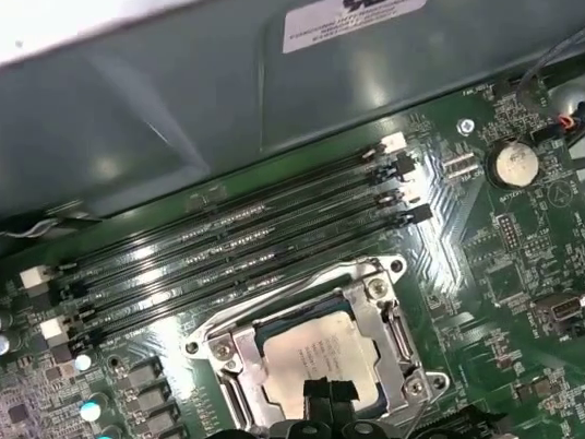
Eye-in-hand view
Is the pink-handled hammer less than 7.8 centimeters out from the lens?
Not in this picture.

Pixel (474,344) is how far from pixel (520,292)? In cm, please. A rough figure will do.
3 centimeters.

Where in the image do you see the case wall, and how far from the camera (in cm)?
(172,118), 10 centimeters

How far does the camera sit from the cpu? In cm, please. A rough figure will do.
18 centimeters.

